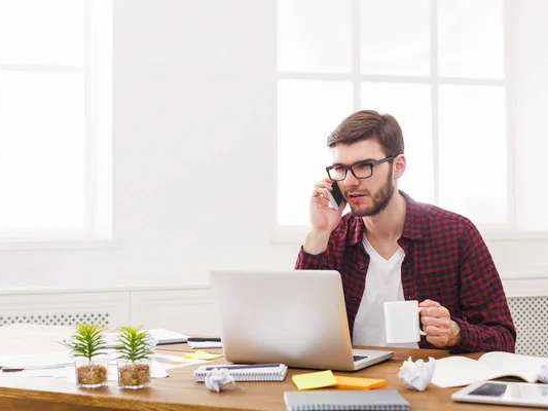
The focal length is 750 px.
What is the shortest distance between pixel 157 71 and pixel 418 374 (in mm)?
2290

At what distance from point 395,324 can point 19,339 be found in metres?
1.19

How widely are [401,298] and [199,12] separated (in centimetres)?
178

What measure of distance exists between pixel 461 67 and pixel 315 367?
2706mm

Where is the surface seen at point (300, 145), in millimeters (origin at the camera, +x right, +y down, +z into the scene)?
(136, -305, 3808)

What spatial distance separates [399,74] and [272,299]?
8.20ft

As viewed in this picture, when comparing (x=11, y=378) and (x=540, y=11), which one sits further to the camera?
(x=540, y=11)

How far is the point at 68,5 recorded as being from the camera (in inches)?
142

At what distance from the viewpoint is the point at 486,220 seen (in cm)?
398

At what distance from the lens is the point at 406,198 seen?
7.95 feet

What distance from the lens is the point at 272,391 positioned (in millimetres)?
1498

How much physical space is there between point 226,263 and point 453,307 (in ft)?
4.63

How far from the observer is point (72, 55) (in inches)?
142

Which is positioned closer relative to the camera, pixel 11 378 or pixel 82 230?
pixel 11 378

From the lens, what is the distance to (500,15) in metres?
4.00

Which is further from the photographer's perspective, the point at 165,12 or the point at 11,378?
the point at 165,12

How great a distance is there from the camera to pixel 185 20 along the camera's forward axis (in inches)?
135

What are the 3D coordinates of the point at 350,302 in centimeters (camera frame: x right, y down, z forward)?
(24, 31, 236)

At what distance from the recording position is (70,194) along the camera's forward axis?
3.59m

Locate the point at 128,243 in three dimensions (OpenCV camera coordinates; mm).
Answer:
(-657, 169, 3385)

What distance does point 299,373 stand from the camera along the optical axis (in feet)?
5.46
